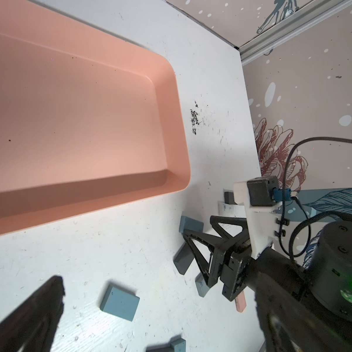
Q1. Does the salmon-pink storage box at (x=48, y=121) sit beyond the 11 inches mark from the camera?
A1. No

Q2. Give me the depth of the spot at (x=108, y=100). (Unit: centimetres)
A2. Roughly 25.5 centimetres

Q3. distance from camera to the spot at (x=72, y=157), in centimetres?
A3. Roughly 21.2 centimetres

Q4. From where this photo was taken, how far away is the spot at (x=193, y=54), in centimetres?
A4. Roughly 42.5 centimetres

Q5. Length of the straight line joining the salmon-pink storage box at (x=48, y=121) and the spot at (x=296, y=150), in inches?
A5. Roughly 24.4 inches

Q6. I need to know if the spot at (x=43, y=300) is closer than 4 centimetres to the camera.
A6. No

